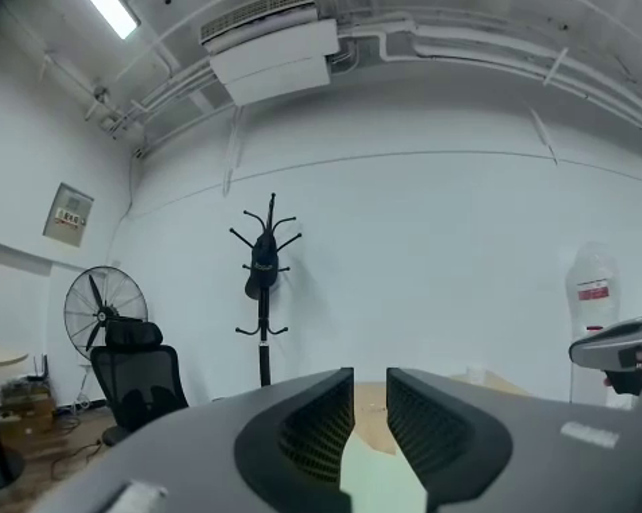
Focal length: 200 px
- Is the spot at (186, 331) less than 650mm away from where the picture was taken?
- No.
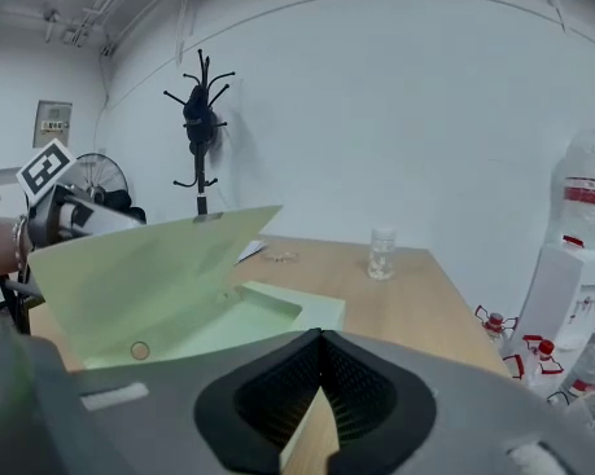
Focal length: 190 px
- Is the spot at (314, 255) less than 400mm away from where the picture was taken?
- No.
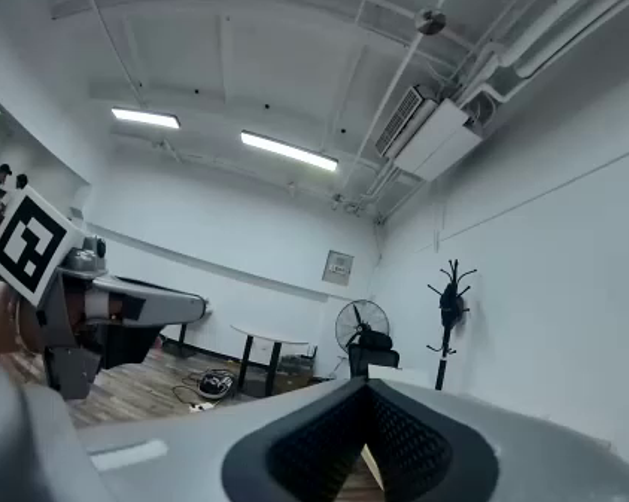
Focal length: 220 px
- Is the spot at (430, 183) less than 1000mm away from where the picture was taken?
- No.
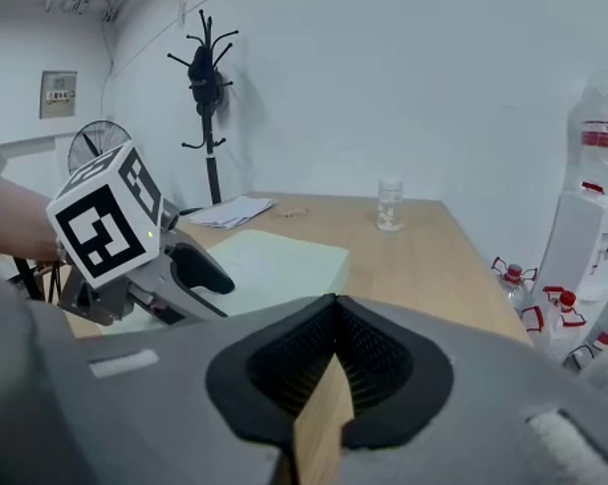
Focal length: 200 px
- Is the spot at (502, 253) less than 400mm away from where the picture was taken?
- No.
